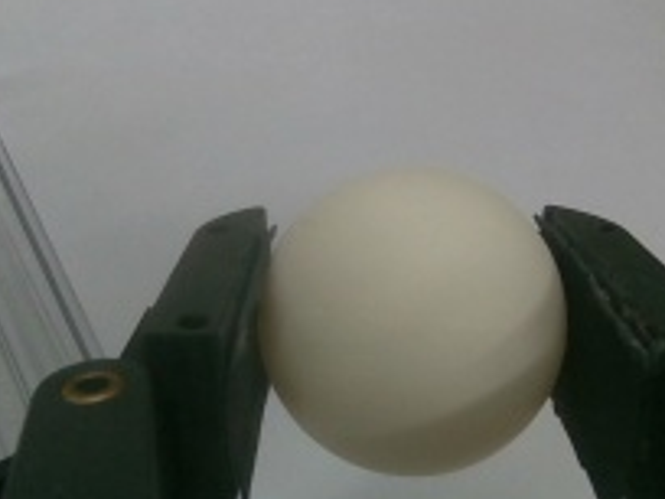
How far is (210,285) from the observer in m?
0.081

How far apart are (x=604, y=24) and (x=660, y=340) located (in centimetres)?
33.2

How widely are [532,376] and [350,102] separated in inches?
8.35

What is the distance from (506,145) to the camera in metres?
0.284

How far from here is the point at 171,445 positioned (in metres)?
0.075

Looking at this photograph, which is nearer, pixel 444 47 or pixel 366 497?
pixel 366 497

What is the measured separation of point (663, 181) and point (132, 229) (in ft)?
0.702

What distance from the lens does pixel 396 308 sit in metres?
0.068

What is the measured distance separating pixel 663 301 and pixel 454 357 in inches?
0.78

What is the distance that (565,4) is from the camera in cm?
35.1

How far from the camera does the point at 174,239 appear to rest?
224mm

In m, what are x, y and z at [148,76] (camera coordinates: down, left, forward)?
(-0.064, 0.068, 0.260)

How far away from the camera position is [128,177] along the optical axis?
234mm

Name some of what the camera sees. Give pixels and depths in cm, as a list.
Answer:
- white ball [412, 321]: 6.8 cm

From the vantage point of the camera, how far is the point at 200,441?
7.5cm

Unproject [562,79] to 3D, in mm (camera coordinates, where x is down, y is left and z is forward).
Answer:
(-77, -104, 316)

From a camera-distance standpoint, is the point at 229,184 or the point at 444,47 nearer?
the point at 229,184

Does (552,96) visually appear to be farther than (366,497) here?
Yes
